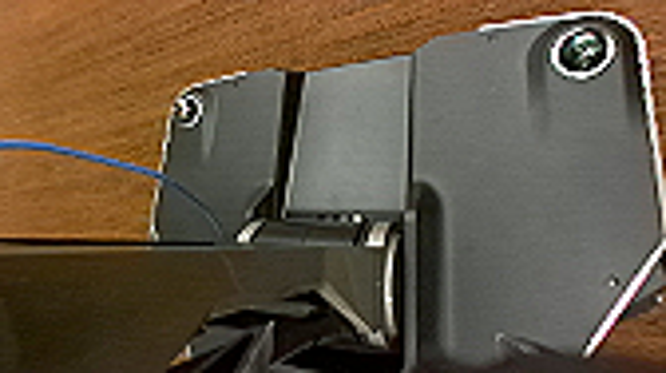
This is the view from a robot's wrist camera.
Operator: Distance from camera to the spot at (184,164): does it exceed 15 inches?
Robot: Yes
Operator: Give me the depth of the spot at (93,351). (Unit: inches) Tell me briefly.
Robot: It's 5.1 inches away.
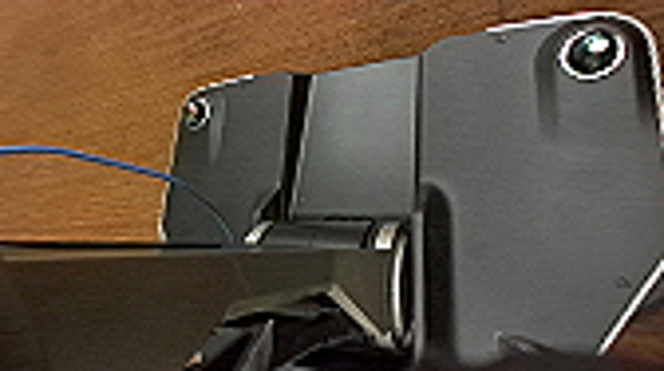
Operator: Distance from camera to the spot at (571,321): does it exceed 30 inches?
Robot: No
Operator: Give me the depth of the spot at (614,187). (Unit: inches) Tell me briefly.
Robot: It's 13.9 inches away.
